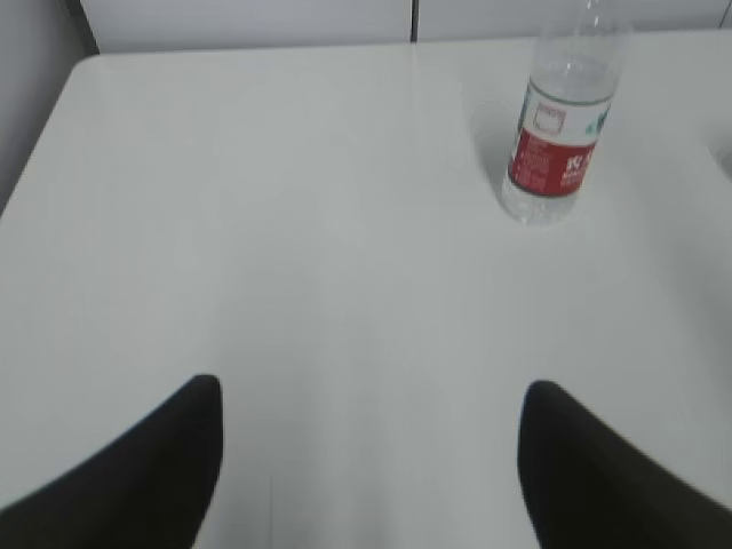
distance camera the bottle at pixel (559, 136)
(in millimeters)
414 mm
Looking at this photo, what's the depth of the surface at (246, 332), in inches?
15.9 in
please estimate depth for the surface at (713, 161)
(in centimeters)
53.2 cm
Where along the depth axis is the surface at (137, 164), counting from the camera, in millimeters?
533 mm
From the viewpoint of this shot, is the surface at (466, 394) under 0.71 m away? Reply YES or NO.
YES
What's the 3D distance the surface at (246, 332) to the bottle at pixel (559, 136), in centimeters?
26.9 cm
